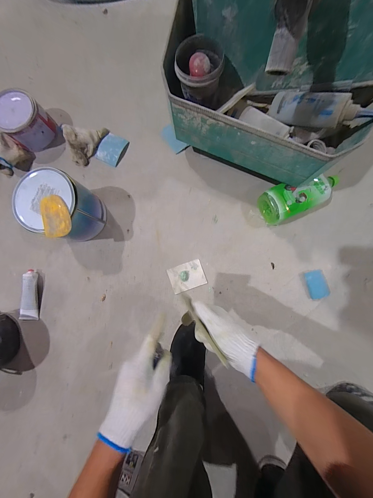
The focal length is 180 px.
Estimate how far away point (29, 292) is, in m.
0.53
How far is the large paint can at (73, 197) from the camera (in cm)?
49.4
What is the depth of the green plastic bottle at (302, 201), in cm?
50.5
